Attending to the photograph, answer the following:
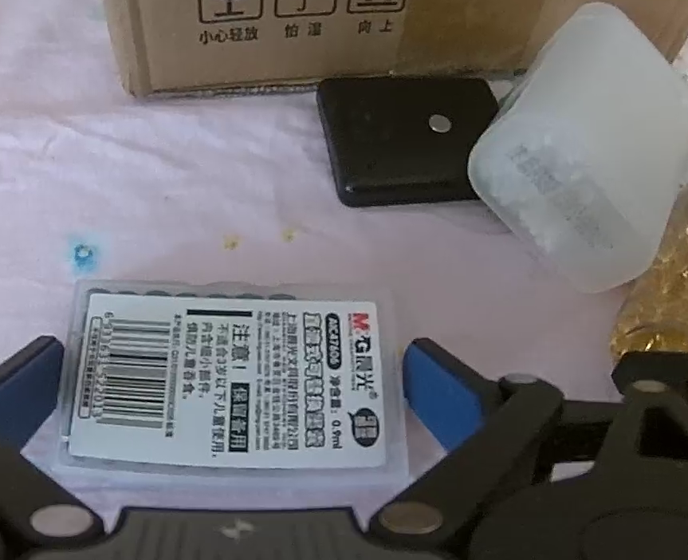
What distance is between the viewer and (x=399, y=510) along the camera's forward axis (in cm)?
6.7

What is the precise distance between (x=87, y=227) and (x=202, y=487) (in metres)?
0.086

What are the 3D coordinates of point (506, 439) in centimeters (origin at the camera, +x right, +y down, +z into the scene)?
(2.4, 2.4, 8.4)

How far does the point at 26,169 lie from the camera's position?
17.1 centimetres

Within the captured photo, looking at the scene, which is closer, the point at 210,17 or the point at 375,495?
the point at 375,495

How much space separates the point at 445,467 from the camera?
0.076m

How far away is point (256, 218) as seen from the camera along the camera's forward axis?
17.9 cm

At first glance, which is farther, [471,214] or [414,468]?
[471,214]

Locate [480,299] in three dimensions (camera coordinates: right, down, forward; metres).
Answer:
(0.042, 0.007, 0.179)

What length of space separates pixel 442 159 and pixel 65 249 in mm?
123

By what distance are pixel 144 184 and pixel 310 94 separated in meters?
0.069

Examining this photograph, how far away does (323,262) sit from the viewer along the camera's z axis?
176mm

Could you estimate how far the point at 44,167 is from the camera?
173 millimetres

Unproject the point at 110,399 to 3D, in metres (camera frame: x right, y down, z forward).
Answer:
(-0.055, 0.030, 0.133)

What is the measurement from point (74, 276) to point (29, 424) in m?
0.059

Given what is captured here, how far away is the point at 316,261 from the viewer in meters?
0.176

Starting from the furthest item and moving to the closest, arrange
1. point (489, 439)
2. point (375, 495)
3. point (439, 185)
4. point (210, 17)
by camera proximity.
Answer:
point (439, 185), point (210, 17), point (375, 495), point (489, 439)

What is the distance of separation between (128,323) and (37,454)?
0.042m

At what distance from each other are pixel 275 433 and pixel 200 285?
0.145 feet

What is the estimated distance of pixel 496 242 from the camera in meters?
0.189

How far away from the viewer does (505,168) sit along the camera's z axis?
156 mm

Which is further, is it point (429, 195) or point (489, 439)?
point (429, 195)

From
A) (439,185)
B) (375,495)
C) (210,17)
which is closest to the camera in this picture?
(375,495)
